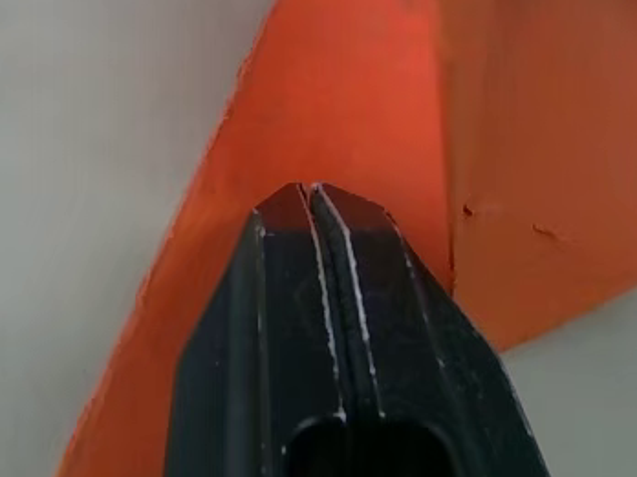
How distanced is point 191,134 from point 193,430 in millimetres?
57

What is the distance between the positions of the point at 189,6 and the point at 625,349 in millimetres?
88

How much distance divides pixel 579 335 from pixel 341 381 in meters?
0.06

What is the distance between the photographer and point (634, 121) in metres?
0.14

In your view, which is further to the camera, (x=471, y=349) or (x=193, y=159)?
(x=193, y=159)

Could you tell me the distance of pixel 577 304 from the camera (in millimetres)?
113

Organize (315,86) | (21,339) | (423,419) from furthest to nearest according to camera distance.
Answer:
(315,86), (21,339), (423,419)

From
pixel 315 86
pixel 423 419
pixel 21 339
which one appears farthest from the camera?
pixel 315 86

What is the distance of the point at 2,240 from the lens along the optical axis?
9.5 centimetres

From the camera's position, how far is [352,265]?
2.75 inches

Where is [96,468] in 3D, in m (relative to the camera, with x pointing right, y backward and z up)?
(-0.026, -0.083, -0.026)

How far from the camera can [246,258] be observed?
77 mm

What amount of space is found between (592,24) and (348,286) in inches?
4.05

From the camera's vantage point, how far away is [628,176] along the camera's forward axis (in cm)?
12.8

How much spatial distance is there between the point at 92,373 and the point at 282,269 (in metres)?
0.03

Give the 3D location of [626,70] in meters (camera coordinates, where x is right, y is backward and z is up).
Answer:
(0.060, -0.142, 0.033)

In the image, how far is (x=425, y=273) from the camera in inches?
2.94

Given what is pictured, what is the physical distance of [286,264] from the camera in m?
0.07

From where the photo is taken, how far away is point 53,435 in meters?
0.09

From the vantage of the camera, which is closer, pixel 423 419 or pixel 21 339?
pixel 423 419

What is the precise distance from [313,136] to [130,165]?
27 mm

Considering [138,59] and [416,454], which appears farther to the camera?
[138,59]

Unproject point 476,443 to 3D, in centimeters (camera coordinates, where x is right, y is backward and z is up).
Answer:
(1.2, -6.0, -1.6)
